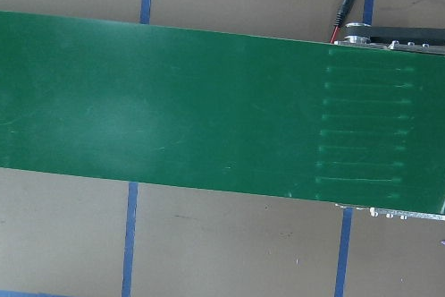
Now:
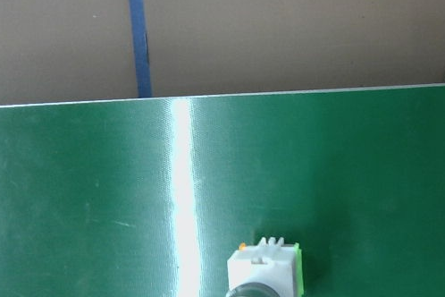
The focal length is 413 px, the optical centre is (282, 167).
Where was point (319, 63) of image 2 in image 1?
[255, 32]
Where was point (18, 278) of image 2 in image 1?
[48, 127]
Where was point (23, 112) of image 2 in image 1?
[74, 23]
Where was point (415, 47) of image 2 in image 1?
[310, 33]
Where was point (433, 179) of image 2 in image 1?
[305, 91]
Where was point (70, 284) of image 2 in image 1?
[84, 134]
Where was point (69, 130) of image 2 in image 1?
[102, 38]
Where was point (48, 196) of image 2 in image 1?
[80, 76]
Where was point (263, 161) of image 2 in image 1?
[216, 71]
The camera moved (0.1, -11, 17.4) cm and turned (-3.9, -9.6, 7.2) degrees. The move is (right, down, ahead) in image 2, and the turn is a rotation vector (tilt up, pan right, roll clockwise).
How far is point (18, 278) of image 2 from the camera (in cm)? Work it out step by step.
Match in image 1: (48, 127)
Lens distortion: small
Corrected for the turn = (48, 127) rotated by (3.9, 9.6, -7.2) degrees = (126, 126)
Disparity in y = 126 - 278 = -152 px
Pixels from centre = 126 - 167 = -41 px
Depth = (focal length · move down - pixels from centre · move ahead) / disparity = (413 · (-11) - (-41) · 17.4) / (-152) = (-4543 - (-713.4)) / (-152) = -3829.6 / (-152) = 25.2 cm
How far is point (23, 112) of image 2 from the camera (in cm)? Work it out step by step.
Match in image 1: (74, 23)
Lens distortion: small
Corrected for the turn = (74, 23) rotated by (3.9, 9.6, -7.2) degrees = (134, 24)
Disparity in x = 134 - 23 = 111 px
Pixels from centre = 134 - 282 = -148 px
Depth = (focal length · move right - pixels from centre · move ahead) / disparity = (413 · 0.1 - (-148) · 17.4) / 111 = (41.3 - (-2575.2)) / 111 = 2616.5 / 111 = 23.6 cm
